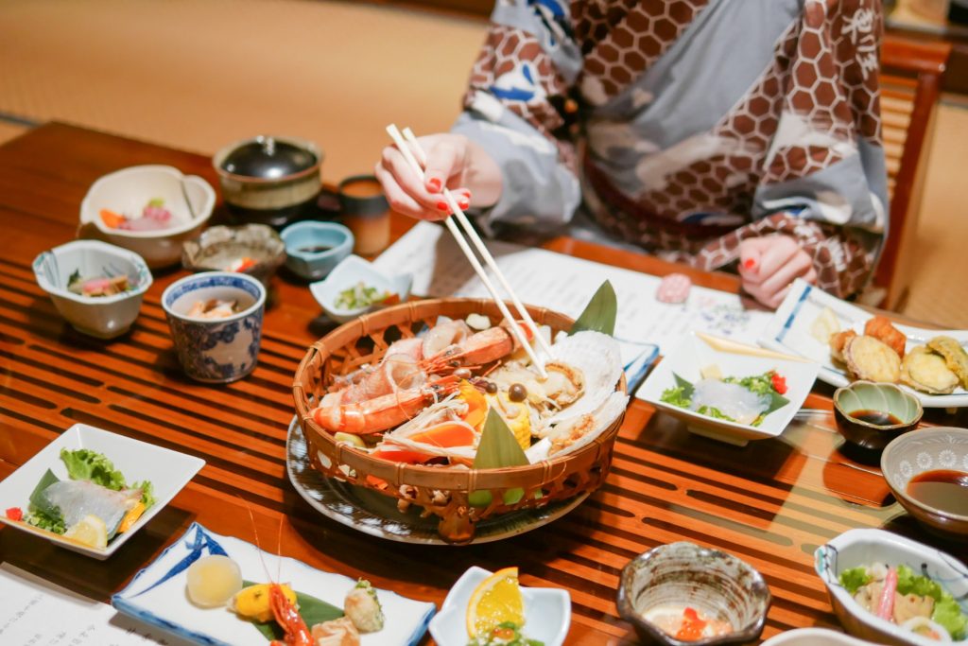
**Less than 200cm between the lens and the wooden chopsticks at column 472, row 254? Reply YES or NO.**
YES

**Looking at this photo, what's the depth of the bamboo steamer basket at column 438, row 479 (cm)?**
~84.7cm

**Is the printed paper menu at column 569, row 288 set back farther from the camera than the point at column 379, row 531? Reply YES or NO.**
YES

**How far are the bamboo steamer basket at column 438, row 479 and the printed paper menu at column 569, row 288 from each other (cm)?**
~40.3cm

